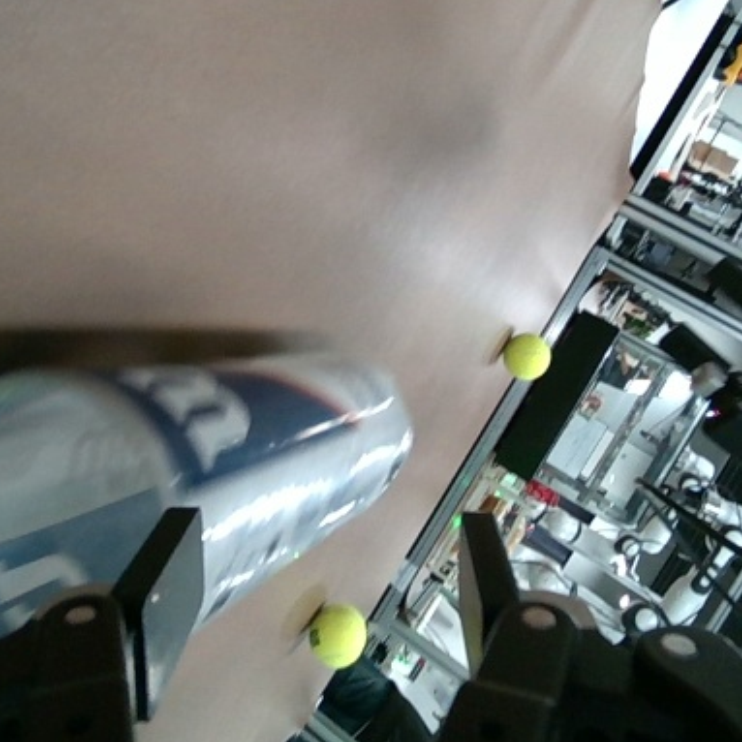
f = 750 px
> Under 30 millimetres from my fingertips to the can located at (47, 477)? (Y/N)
N
